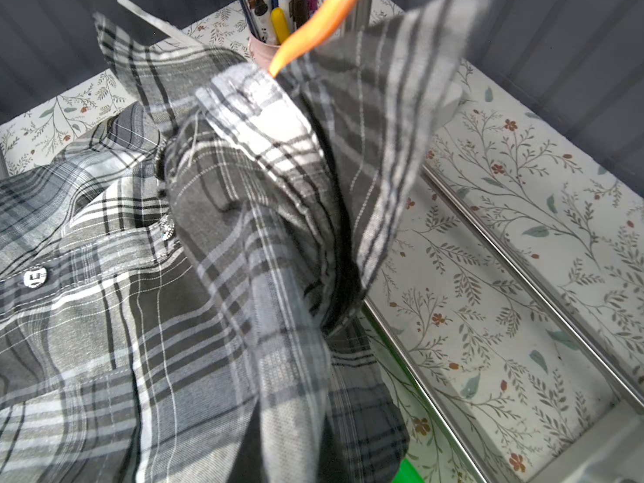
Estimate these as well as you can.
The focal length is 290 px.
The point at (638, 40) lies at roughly 34 cm from the camera.
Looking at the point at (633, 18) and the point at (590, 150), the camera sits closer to the point at (633, 18).
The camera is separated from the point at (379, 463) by 20 cm.
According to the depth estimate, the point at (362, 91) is 7 cm from the camera.
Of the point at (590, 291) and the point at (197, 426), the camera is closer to the point at (197, 426).
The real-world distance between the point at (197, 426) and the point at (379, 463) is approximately 13 cm.
